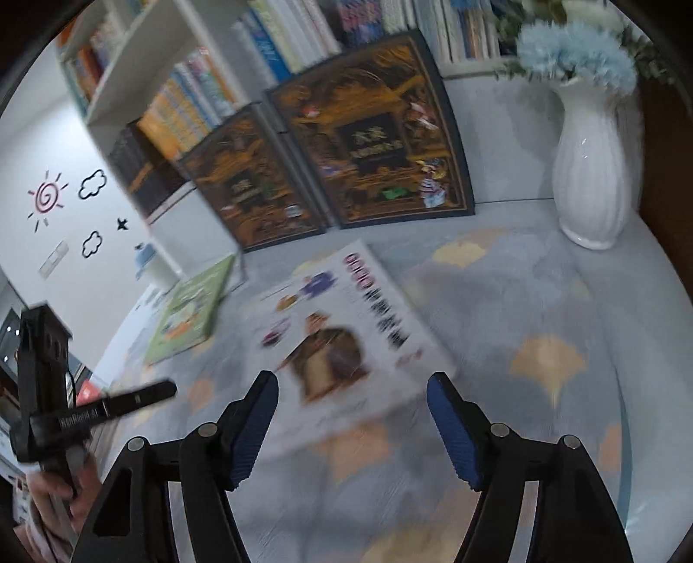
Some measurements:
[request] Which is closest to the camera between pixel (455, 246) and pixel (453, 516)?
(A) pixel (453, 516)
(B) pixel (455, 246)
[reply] (A) pixel (453, 516)
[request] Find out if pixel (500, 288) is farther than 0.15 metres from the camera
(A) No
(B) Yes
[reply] (B) Yes
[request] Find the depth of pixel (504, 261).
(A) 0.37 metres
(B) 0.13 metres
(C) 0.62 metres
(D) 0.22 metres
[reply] (D) 0.22 metres
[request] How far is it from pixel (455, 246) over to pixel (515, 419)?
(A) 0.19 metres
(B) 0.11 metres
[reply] (A) 0.19 metres
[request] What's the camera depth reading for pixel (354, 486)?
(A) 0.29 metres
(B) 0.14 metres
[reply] (B) 0.14 metres
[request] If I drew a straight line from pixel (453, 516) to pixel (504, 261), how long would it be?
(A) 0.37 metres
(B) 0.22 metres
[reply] (B) 0.22 metres
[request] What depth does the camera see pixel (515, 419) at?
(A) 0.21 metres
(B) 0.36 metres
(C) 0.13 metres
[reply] (C) 0.13 metres
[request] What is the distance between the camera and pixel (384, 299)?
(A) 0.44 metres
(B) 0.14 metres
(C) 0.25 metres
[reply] (C) 0.25 metres
